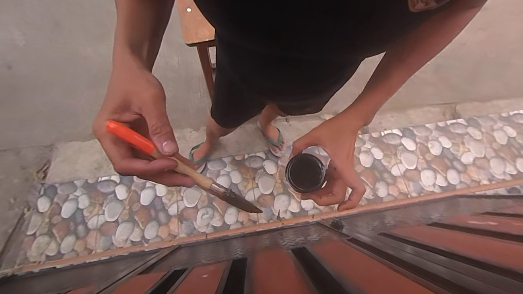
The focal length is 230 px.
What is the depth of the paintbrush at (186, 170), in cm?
22.7
